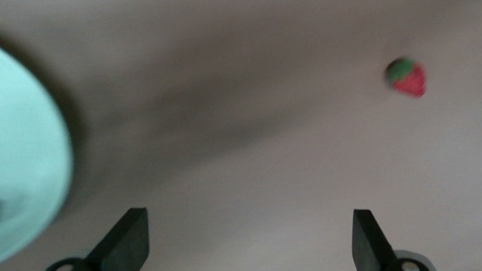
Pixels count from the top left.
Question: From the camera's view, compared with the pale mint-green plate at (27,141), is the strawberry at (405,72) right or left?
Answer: Right

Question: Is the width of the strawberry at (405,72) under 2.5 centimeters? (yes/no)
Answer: No

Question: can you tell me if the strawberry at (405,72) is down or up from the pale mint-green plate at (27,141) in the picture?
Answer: Up

